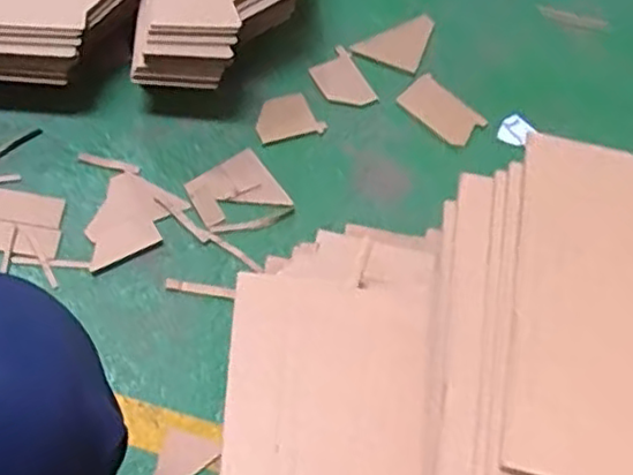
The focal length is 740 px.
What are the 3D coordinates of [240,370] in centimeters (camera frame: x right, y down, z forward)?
(-4.5, 7.8, 43.7)

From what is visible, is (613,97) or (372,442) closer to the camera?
(372,442)

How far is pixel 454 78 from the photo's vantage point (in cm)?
105.8

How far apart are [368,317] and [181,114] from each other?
54.8 cm

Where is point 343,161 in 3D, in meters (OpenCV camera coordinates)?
(0.028, -0.093, 0.949)

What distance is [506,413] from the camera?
0.367 meters

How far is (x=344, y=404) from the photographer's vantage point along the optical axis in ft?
1.397

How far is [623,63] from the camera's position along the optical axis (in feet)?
3.921

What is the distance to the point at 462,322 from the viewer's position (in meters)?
0.396

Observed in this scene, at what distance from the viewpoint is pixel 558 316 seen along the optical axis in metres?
0.387

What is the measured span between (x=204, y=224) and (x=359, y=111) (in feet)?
0.873

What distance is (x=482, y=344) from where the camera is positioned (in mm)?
386

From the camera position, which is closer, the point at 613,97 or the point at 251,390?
the point at 251,390

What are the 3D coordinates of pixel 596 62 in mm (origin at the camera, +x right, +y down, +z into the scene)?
(386, -251, 1183)

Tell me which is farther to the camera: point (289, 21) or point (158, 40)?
point (289, 21)

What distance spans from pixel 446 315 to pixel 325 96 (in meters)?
0.627

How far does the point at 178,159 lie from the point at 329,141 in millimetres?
195

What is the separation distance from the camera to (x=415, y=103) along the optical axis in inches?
39.84

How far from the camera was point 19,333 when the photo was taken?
336mm

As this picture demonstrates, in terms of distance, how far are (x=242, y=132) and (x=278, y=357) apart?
0.537 m

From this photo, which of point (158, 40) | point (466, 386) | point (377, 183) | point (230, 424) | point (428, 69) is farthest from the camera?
point (428, 69)

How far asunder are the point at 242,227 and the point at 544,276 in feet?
1.703

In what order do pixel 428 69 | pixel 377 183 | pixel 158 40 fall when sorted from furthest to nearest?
pixel 428 69, pixel 377 183, pixel 158 40
